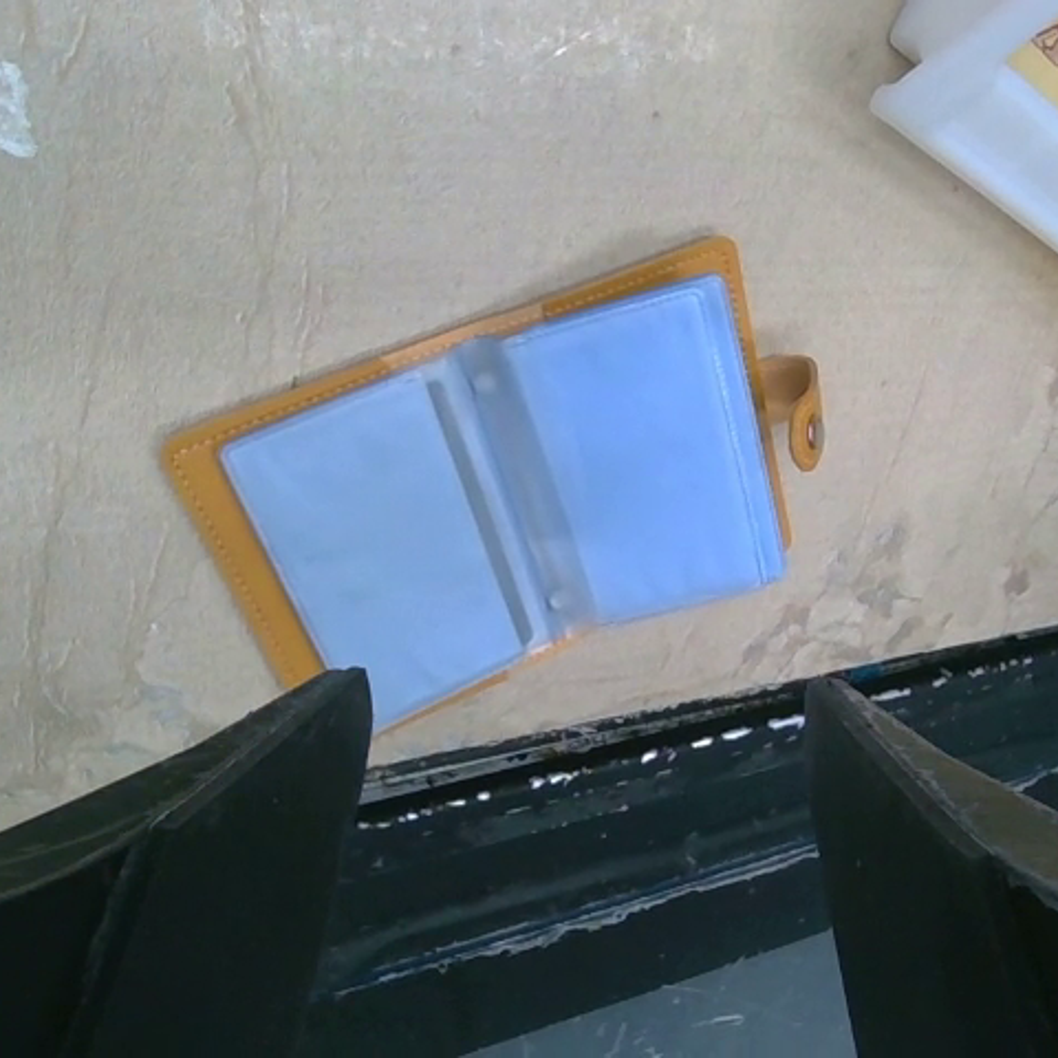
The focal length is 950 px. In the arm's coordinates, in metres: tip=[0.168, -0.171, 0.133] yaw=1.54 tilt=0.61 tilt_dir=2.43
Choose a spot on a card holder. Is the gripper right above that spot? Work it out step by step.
Card holder: pixel (505, 490)
Where the gripper would land: (418, 476)
Error right in the image ≈ 0.024 m
Error up in the image ≈ -0.008 m
Image right, in the arm's axes = (cos(yaw), sin(yaw)) = (cos(1.54), sin(1.54)) = (0.031, 1.000)
Image up, in the arm's axes = (-sin(yaw), cos(yaw)) = (-1.000, 0.031)
Move = error right × image right + error up × image up = 0.024 × (0.031, 1.000) + (-0.008) × (-1.000, 0.031) = (0.009, 0.024) m
New position = tip + move = (0.168, -0.171) + (0.009, 0.024) = (0.177, -0.147) m
Distance to move = √(0.009² + 0.024²) = 0.026 m
Lined up (within 0.02 m)? 0.026 ≥ 0.02, so no
